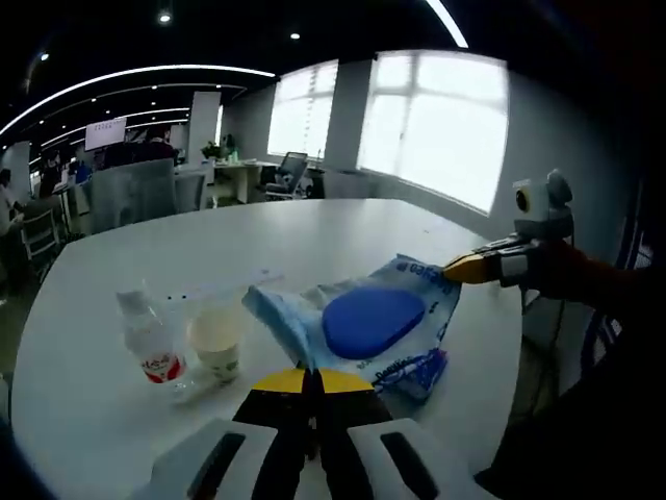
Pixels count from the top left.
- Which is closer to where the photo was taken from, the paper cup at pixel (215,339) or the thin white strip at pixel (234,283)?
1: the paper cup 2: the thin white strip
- 1: the paper cup
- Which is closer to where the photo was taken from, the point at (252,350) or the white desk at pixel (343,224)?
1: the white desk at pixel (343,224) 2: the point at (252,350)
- 2: the point at (252,350)
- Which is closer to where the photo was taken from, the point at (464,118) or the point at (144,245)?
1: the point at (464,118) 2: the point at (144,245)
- 2: the point at (144,245)
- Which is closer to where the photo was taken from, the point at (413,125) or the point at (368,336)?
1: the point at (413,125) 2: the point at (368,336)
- 2: the point at (368,336)
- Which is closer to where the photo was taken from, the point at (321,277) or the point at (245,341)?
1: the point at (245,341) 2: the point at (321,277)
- 1: the point at (245,341)
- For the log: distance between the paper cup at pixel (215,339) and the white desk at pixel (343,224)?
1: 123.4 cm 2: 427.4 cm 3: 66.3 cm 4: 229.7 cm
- 3: 66.3 cm
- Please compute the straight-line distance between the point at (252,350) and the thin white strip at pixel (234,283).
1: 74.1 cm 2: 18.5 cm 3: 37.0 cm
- 2: 18.5 cm
